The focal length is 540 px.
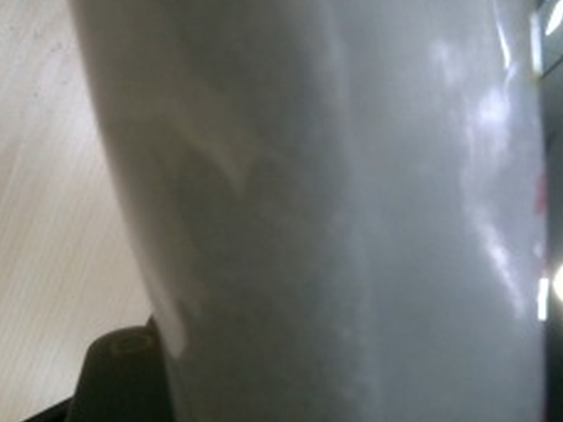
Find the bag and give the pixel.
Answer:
(351, 220)

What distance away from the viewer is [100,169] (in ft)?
1.112

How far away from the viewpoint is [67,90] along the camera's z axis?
0.276 m

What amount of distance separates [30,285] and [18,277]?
1.7 centimetres

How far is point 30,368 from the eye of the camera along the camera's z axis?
354 millimetres

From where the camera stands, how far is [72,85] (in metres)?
0.279

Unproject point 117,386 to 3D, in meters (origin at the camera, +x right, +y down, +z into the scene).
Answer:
(-0.021, 0.023, 0.069)

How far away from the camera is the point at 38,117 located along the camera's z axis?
0.264 m

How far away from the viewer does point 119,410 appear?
65 millimetres

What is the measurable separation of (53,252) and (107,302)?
0.382 feet

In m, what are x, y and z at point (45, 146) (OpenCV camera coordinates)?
(-0.121, -0.033, 0.279)

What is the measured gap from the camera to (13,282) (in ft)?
0.977

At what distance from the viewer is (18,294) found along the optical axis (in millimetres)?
308
